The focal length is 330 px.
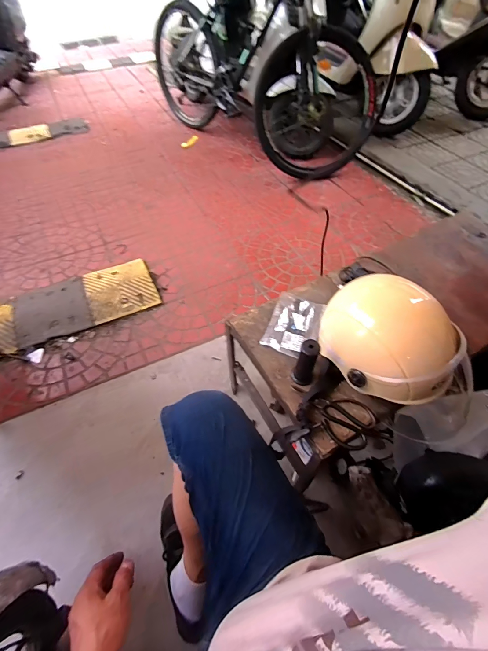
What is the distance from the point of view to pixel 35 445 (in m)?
0.94

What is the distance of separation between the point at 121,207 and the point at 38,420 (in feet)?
3.62

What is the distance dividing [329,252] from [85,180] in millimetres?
1399

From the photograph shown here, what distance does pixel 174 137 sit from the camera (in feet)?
7.31

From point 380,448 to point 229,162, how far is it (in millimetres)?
1749

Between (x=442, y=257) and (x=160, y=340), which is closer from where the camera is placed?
(x=442, y=257)

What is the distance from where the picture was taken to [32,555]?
0.82m

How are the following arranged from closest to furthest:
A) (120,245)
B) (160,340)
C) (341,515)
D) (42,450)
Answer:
1. (341,515)
2. (42,450)
3. (160,340)
4. (120,245)

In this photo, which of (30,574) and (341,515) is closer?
(30,574)

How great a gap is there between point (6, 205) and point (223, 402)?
179.4 centimetres

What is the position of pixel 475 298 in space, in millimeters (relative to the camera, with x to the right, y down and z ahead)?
(557, -66, 776)

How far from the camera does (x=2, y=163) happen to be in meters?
2.08

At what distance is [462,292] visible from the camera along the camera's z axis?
79.6 cm

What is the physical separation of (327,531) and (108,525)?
1.859ft

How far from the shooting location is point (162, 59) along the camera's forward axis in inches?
85.66

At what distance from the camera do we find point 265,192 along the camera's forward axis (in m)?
1.73

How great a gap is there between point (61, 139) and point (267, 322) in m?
2.36

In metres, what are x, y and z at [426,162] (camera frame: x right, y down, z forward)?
(1.013, -0.902, 1.794)

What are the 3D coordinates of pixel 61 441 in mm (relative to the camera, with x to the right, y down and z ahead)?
(-518, 329, 953)

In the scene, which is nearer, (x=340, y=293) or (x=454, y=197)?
(x=340, y=293)

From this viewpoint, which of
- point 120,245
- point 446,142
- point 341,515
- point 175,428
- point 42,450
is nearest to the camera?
point 175,428

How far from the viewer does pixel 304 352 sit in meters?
0.58

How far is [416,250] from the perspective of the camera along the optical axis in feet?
2.87
